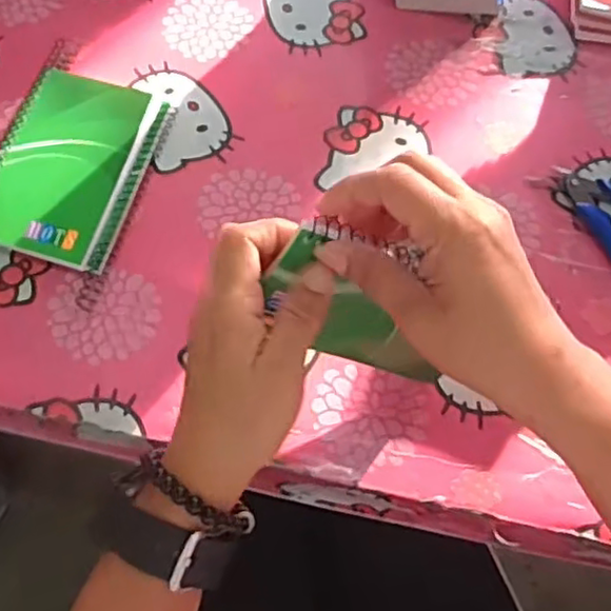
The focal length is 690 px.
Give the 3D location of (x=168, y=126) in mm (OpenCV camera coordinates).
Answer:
(-95, -123, 462)

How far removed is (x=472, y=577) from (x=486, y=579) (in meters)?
0.010

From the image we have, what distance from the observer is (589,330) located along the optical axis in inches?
17.27

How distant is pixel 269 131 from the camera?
47.3cm

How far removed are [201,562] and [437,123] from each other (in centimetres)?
33.3

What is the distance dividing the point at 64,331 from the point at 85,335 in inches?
0.52

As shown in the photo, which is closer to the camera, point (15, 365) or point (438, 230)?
point (438, 230)

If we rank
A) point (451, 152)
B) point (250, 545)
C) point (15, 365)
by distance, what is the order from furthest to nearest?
point (250, 545) > point (451, 152) > point (15, 365)

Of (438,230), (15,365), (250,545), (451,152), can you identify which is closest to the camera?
(438,230)

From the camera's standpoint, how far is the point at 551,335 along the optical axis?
0.901ft

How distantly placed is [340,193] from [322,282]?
0.140 ft

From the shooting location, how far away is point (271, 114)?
0.478m

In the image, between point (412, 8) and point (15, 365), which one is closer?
point (15, 365)

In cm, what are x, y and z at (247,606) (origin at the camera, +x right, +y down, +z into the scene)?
(-4.3, 21.8, 51.8)

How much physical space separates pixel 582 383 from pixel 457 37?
0.332 m

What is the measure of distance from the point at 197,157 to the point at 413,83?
16.8 cm

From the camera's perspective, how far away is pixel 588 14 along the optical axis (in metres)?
0.503

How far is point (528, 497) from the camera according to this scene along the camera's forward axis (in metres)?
0.398

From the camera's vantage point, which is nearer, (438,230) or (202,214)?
(438,230)

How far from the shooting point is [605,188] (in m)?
0.468

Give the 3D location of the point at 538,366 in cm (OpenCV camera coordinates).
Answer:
(9.2, 2.3, 27.3)

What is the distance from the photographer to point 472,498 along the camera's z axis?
1.309ft

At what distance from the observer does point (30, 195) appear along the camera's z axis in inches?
16.87
